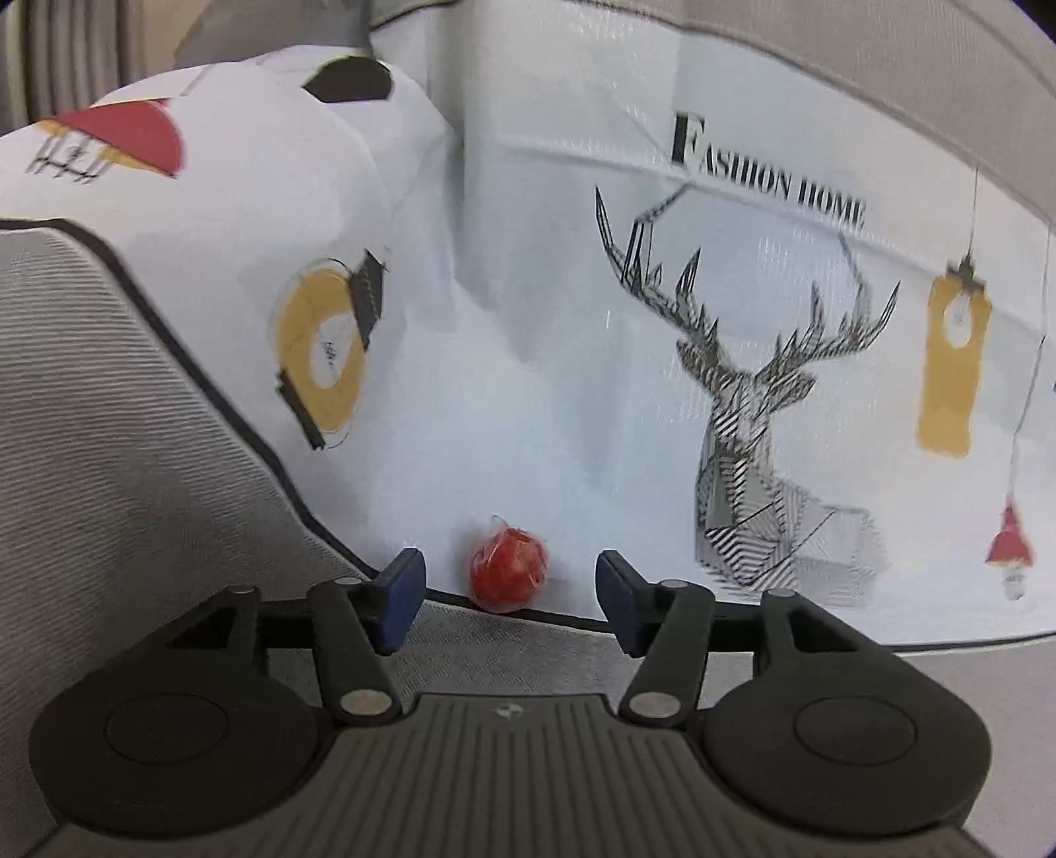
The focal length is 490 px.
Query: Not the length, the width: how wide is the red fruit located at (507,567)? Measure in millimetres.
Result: 26 mm
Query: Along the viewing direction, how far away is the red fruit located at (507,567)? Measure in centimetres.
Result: 16.9 cm
